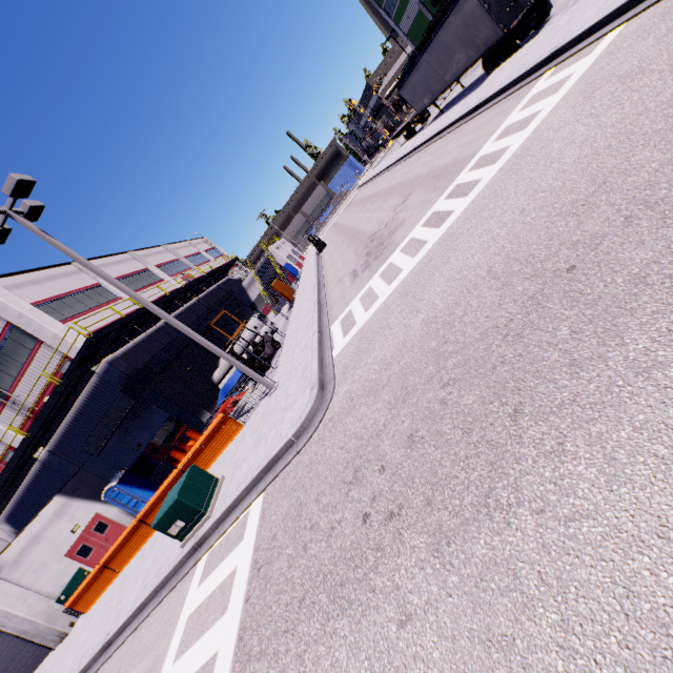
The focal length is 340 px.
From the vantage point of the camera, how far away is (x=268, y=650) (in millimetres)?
4453

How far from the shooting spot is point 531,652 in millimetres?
2297

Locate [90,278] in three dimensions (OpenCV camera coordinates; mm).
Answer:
(-19017, -4520, 26062)

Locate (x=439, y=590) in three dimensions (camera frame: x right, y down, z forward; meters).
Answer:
(0.94, 2.33, 3.09)

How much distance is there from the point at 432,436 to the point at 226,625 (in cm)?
491

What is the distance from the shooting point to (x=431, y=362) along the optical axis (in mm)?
5547

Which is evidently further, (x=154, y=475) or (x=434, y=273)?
(x=154, y=475)

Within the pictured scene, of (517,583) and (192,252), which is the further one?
(192,252)

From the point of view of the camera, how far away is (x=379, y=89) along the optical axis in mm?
68562

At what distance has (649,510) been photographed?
2256mm

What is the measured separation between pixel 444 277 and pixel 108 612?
641 inches

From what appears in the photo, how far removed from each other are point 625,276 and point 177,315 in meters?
32.0

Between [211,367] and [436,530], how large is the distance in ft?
87.5

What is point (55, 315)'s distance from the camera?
816 inches

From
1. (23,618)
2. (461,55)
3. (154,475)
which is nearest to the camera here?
(23,618)

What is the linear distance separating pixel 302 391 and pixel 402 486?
219 inches

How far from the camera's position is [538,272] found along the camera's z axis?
186 inches

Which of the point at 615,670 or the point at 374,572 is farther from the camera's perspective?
the point at 374,572

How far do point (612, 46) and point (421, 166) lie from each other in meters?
11.6

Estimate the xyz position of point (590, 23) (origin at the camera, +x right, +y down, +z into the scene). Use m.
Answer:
(6.63, -8.16, 8.78)

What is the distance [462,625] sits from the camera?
275cm

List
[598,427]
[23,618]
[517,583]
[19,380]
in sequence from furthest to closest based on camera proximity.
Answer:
[19,380] > [23,618] > [598,427] > [517,583]

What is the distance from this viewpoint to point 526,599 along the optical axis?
2.50 meters
